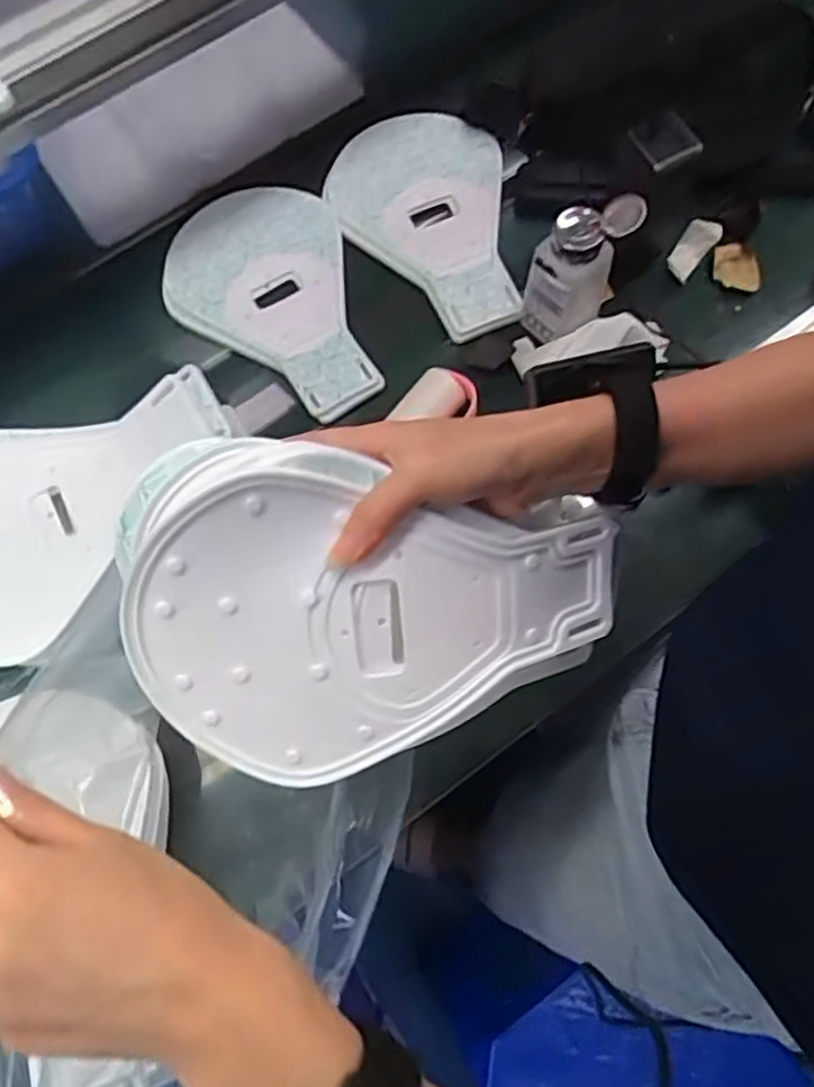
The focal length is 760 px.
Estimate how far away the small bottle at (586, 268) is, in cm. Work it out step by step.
Endpoints: (612, 201), (549, 342)
Physical span ≈ 12.8 cm
Span in pixels = √((612 − 549)² + (342 − 201)²) = 154 px
Distance from the camera = focal length × physical span ÷ span in pixels = 760 × 12.8 ÷ 154 = 63.2 cm
